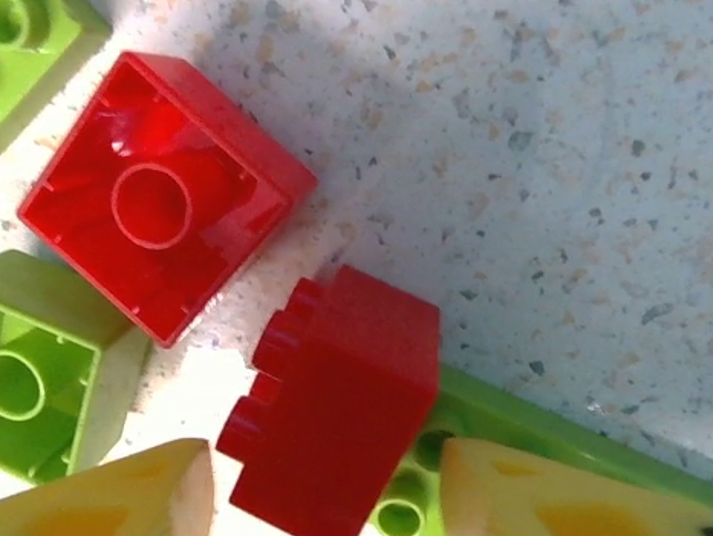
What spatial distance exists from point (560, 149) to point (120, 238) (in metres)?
0.073

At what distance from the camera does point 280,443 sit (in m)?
0.083

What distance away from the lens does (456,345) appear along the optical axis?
10.9 cm

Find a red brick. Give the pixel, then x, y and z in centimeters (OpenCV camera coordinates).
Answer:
[338, 394], at (-0.2, 1.7, 8.0)

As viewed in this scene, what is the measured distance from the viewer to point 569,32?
92mm

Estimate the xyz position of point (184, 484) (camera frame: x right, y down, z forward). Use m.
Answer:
(-0.022, 0.027, 0.076)

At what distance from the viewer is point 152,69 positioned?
0.262 feet

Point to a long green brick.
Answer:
(591, 460)

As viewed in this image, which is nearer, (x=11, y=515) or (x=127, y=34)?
(x=11, y=515)

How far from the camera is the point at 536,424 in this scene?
0.343ft

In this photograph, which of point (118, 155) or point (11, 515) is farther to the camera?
point (118, 155)

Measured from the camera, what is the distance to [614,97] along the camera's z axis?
9.4 centimetres

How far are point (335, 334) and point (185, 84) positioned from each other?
42 millimetres

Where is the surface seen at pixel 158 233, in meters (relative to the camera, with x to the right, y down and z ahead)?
(-0.030, -0.005, 0.088)

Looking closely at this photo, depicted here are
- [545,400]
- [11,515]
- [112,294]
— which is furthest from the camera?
[545,400]

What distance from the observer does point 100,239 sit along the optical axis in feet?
0.307

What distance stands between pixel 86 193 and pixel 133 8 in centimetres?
3.4

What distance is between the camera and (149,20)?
100 mm

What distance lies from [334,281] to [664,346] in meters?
0.057
